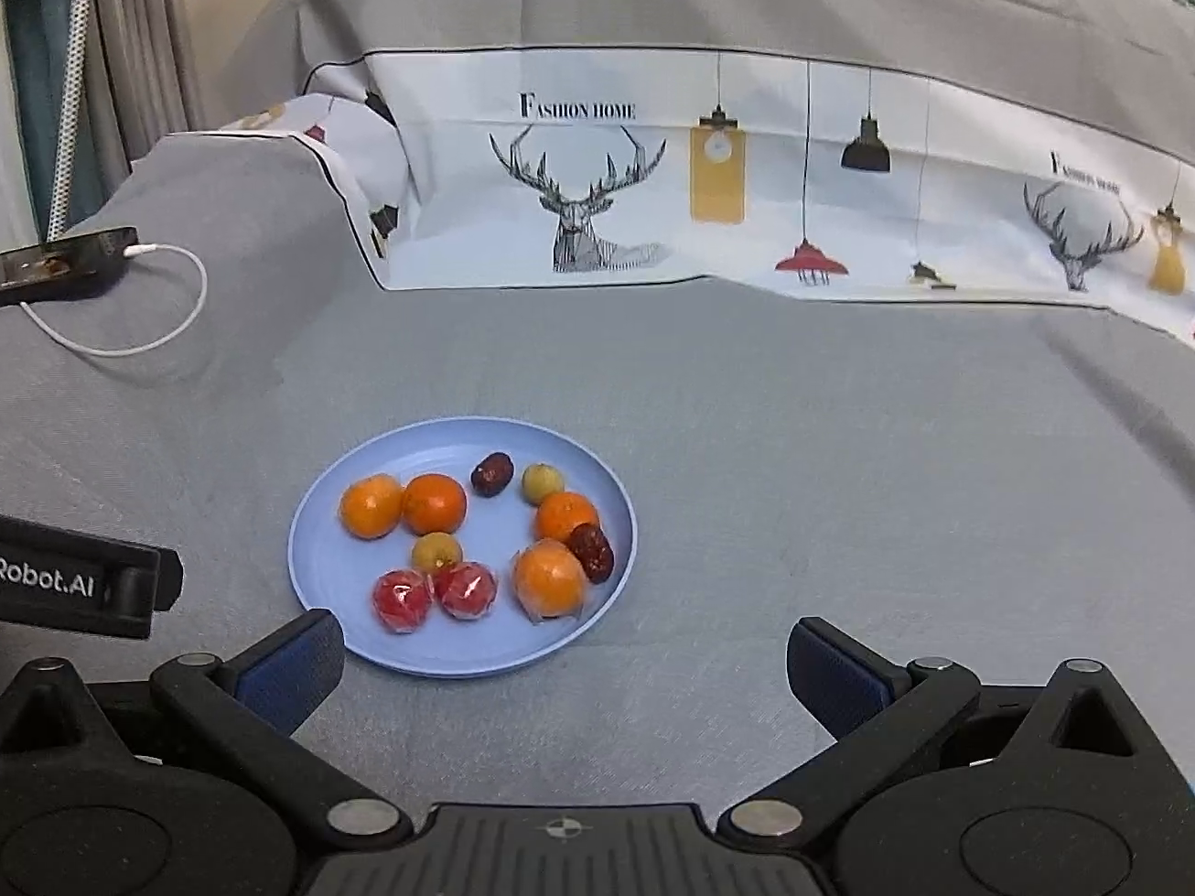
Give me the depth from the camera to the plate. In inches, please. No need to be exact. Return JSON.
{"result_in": 13}
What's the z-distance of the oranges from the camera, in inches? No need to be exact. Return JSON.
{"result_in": 15}
